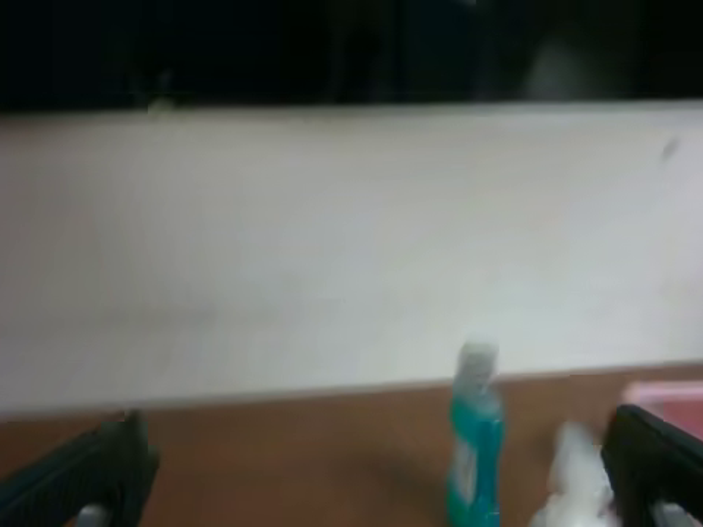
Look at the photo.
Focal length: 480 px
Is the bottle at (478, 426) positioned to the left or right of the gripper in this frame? right
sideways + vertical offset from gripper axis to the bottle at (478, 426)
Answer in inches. right by 3.1; down by 8.8
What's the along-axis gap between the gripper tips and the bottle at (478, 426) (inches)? 8.8
